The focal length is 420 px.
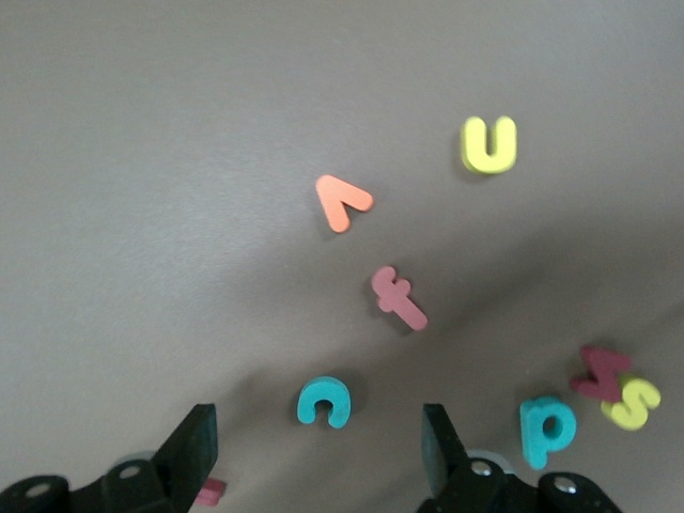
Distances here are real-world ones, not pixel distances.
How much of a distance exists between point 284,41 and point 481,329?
16.1 cm

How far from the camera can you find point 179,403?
191 mm

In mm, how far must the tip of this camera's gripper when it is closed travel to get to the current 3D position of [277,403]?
37

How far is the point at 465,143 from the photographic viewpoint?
188mm

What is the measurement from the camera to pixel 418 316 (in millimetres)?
189

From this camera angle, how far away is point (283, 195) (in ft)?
0.618

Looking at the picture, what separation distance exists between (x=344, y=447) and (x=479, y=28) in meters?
0.206

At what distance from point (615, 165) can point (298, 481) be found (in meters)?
0.215

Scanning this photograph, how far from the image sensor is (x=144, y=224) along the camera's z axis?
0.607 feet

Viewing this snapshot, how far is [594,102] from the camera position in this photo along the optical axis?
195 millimetres

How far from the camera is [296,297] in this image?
19.2 cm

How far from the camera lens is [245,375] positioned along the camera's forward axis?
0.192 metres

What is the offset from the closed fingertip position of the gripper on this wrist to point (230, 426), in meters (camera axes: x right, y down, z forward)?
(-0.044, 0.016, 0.029)

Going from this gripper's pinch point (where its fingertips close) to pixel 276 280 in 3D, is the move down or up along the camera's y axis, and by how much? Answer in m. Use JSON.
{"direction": "up", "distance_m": 0.053}

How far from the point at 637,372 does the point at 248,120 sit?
225 millimetres

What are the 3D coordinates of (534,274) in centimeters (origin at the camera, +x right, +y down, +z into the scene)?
(9.1, 0.6, 19.9)

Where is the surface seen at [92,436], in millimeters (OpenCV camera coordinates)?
(-117, 81, 190)

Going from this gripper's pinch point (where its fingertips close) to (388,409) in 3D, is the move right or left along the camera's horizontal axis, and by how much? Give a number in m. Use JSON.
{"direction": "right", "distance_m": 0.031}

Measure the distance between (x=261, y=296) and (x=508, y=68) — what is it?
0.511 ft

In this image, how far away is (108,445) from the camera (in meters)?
0.190

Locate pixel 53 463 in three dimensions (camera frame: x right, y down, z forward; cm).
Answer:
(-13.4, 9.3, 18.9)

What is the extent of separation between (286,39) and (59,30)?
3.84 inches
